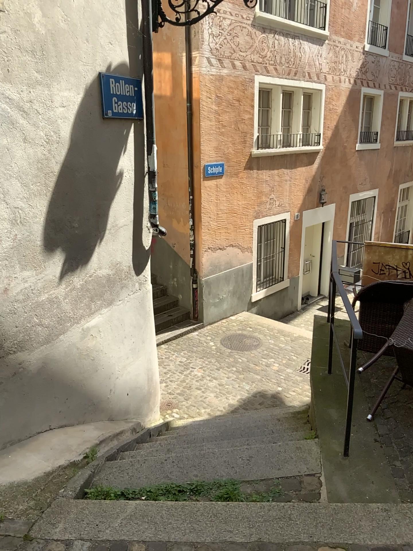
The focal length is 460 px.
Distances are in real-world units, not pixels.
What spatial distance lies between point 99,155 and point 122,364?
1770mm

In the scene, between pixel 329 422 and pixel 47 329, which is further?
pixel 329 422

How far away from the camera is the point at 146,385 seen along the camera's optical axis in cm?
436

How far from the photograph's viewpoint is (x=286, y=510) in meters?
2.31

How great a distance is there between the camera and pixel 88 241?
3.33 metres

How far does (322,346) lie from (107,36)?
10.5 feet

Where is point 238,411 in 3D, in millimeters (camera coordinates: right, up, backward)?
(308, -1347, -4500)

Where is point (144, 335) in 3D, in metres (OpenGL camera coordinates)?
(-0.59, -0.58, -4.29)

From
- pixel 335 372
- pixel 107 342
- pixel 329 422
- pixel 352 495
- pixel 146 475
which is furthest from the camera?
pixel 335 372

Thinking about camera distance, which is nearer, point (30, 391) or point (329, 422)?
point (30, 391)

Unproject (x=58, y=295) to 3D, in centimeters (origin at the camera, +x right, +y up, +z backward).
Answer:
(-102, -14, -313)

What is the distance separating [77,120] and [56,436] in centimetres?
216

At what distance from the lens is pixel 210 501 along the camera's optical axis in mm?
2465

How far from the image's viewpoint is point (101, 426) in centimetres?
355

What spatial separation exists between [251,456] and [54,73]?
2.70m

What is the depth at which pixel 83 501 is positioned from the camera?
95.4 inches

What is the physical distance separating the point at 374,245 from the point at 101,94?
9.96 feet

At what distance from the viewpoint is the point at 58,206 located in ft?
9.82

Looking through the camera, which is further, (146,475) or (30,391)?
(30,391)

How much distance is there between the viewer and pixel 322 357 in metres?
4.23

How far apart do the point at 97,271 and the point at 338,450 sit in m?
2.13

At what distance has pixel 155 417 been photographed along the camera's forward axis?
4.45 metres

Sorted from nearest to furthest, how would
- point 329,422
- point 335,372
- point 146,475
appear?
point 146,475 < point 329,422 < point 335,372
